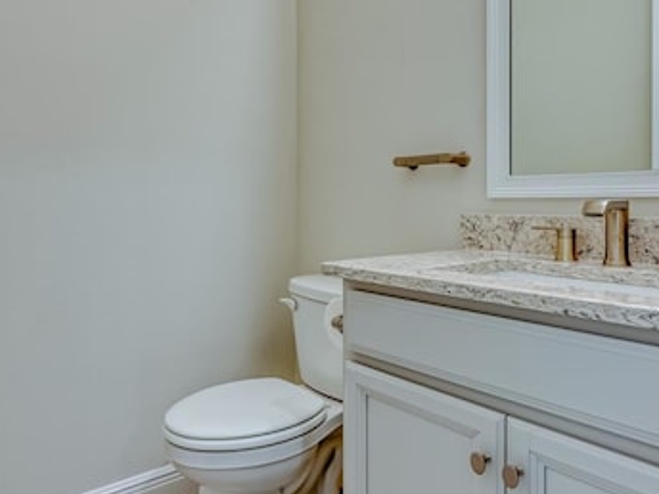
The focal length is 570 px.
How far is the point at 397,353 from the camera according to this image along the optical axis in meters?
1.11

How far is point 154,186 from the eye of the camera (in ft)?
5.58

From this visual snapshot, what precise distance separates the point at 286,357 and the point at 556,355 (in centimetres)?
135

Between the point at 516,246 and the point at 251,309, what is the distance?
3.04 feet

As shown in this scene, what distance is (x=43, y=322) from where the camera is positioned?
1481mm

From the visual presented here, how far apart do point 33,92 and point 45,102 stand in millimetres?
38

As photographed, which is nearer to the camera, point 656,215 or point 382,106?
point 656,215

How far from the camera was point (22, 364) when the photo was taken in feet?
4.76

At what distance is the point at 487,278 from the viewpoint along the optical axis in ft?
3.55

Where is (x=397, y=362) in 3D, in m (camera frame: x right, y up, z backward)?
(0.12, -0.22, -1.12)

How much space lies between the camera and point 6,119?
1.38 meters

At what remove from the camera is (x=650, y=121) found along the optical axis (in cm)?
136

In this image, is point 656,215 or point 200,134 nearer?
point 656,215

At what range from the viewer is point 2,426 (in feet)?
4.68

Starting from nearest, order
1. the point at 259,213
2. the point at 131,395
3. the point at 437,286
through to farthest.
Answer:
1. the point at 437,286
2. the point at 131,395
3. the point at 259,213

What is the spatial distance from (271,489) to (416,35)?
132 centimetres

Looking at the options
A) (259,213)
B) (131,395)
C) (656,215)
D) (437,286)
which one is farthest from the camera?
(259,213)

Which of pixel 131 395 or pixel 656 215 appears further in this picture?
pixel 131 395

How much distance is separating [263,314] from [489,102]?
3.40 feet

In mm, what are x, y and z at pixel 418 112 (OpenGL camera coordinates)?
(251, 399, -1713)

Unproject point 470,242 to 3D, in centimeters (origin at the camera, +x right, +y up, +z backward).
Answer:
(36, 2, -159)

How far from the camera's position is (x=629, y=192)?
135cm

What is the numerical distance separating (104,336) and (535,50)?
1.41 metres
